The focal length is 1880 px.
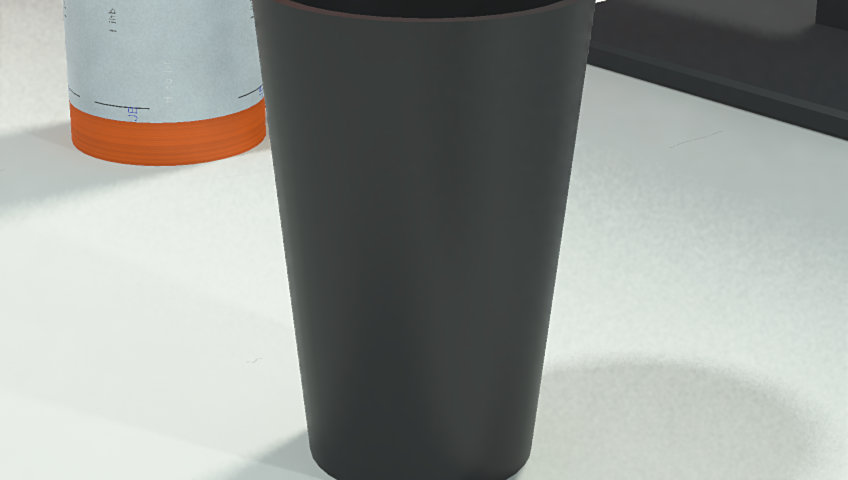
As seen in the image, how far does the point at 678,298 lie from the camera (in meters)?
0.520

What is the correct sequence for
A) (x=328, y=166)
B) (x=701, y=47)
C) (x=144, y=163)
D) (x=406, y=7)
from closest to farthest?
(x=328, y=166), (x=406, y=7), (x=144, y=163), (x=701, y=47)

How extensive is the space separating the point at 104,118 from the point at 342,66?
264 mm

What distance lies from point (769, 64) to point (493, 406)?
0.332 metres

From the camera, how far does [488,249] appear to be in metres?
0.390

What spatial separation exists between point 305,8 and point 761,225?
241 millimetres

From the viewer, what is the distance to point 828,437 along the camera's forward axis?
44.3 centimetres

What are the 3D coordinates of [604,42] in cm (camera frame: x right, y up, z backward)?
(7.0, 7.7, -73.1)

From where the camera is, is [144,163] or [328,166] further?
[144,163]

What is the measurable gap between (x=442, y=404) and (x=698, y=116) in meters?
0.299

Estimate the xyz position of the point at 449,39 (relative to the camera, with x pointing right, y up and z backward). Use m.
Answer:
(0.005, 0.039, -0.366)

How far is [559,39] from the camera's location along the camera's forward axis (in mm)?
379

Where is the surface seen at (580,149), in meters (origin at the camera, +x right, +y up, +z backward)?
(0.053, 0.031, -0.640)

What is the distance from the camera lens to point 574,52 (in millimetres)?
386

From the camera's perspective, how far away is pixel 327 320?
0.403 m

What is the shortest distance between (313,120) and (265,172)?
23.6cm

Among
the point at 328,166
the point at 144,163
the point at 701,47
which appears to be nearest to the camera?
the point at 328,166

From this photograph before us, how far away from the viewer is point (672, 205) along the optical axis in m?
0.589

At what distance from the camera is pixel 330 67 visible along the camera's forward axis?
0.374 metres

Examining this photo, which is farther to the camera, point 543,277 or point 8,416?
point 8,416

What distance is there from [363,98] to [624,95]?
339 mm

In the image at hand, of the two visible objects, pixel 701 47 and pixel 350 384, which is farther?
pixel 701 47

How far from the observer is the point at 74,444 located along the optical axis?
1.433 ft
